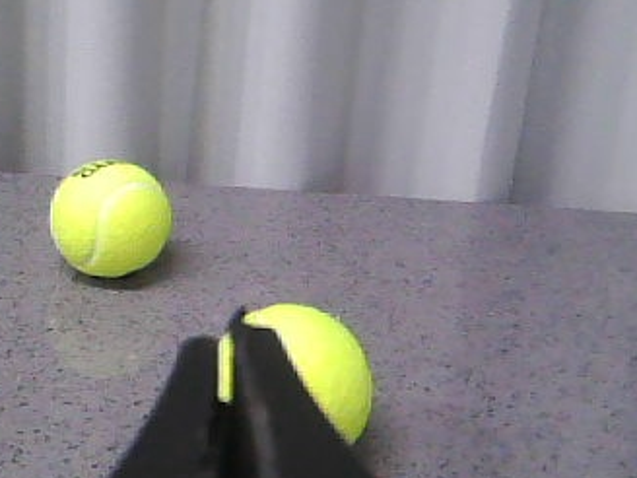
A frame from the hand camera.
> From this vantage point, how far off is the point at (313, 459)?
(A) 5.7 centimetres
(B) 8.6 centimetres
B
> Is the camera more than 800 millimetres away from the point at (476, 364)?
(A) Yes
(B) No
B
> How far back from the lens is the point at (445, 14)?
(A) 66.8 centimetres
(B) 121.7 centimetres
A
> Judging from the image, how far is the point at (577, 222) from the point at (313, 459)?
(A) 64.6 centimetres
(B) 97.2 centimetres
A
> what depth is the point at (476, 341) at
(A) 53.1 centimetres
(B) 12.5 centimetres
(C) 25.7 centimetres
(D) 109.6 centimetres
A
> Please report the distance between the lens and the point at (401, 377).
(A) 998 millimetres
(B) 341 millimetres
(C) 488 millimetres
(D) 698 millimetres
C
